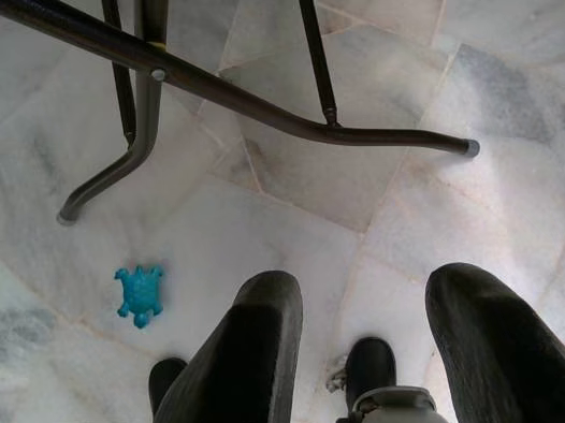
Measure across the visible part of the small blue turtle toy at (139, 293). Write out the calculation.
Actual size ~ 9.2 cm
Opposite edges: (139, 266), (139, 327)
Apparent size = 327 - 266 = 61 px
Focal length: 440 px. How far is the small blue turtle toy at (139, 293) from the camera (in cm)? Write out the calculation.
Depth = focal length * actual size / apparent size = 440 * 9.2 / 61 = 66.4 cm
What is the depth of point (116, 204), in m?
0.677
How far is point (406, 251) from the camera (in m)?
0.650
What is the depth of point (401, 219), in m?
0.654
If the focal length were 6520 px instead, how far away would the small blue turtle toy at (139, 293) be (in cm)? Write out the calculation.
Depth = focal length * actual size / apparent size = 6520 * 9.2 / 61 = 983.3 cm
